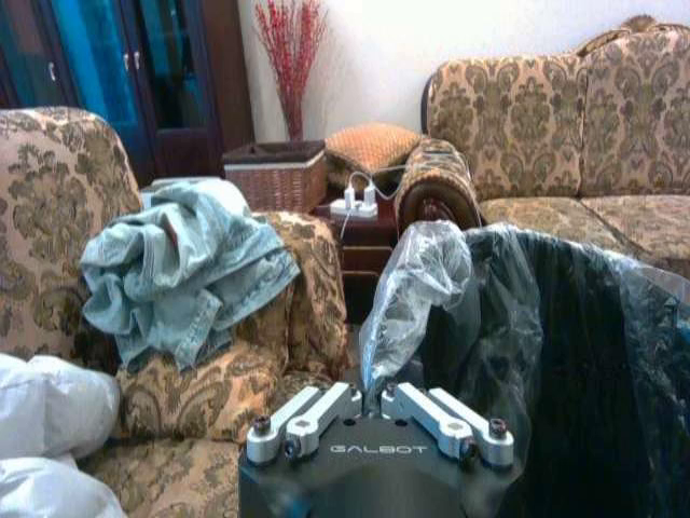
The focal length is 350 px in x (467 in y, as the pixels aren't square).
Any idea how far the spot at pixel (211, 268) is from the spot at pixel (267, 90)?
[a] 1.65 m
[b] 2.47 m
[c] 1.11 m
a
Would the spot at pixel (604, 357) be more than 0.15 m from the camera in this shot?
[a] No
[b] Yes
b
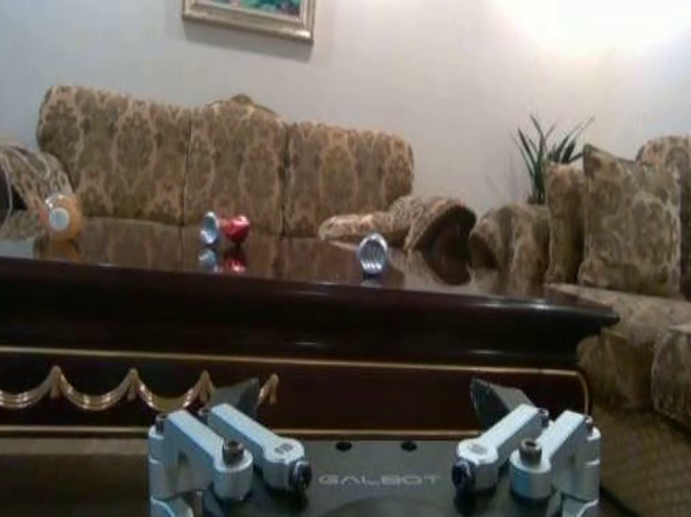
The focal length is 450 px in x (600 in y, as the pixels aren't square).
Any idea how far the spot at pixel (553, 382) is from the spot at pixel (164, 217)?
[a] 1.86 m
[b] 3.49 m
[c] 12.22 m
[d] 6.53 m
a
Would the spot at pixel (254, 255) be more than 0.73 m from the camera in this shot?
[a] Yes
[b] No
a
